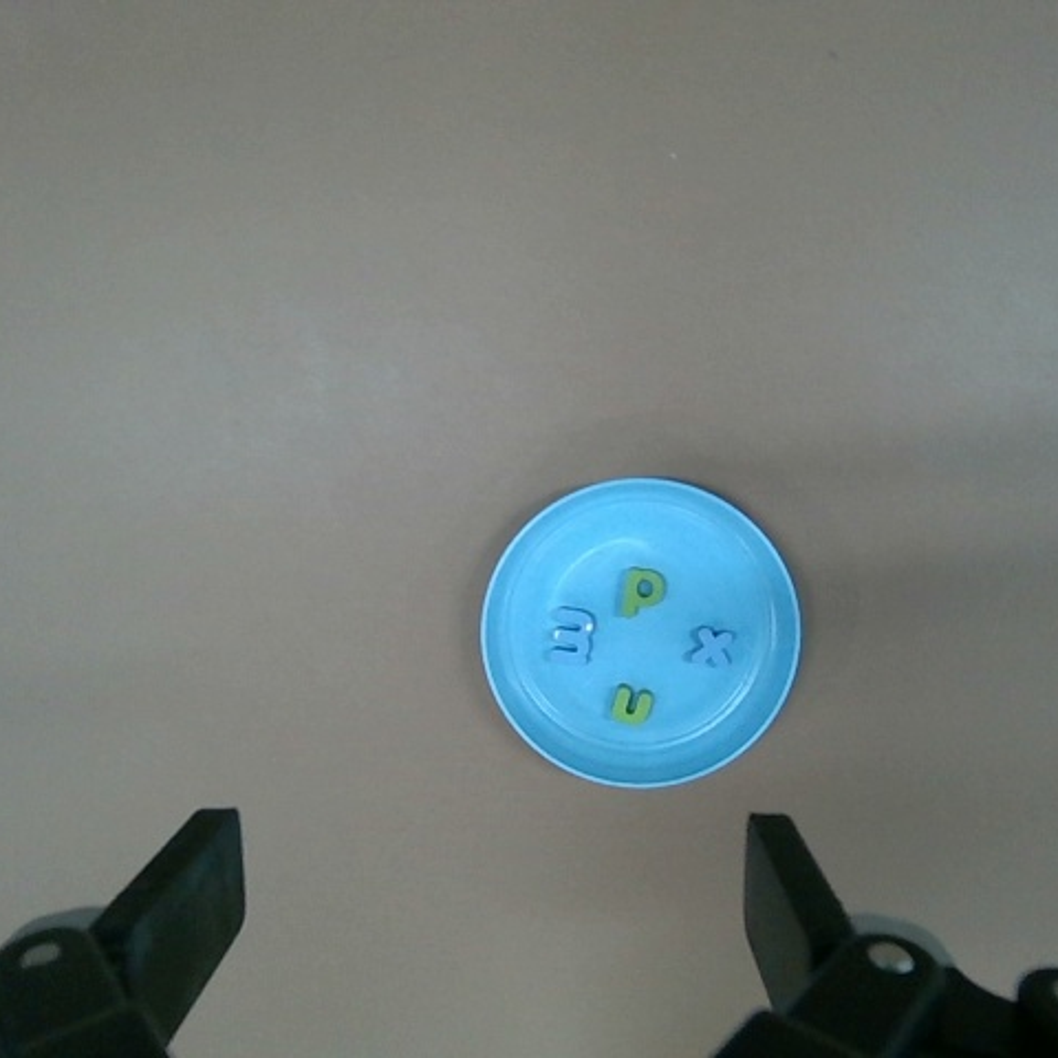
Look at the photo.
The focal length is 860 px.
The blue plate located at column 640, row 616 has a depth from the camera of 558 mm.
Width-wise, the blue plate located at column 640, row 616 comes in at 200 mm.
